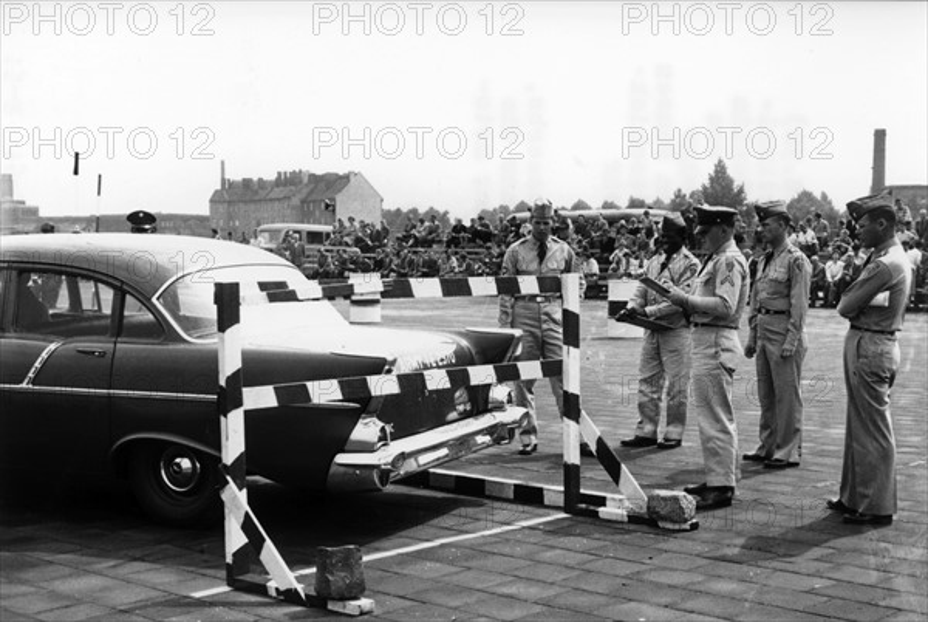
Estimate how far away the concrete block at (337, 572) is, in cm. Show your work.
Opposite edges: (340, 545), (340, 600)
True size: about 23.6 cm
Size in the image = 600 - 545 = 55 px
Focal length: about 1180 px
Distance from the camera = focal length * true size / size in the image = 1180 * 23.6 / 55 = 506.3 cm
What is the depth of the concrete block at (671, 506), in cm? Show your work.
Opposite edges: (646, 505), (696, 508)
True size: about 27.7 cm
Size in the image = sqrt((696 - 646)^2 + (508 - 505)^2) = 50 px
Distance from the camera = focal length * true size / size in the image = 1180 * 27.7 / 50 = 653.7 cm
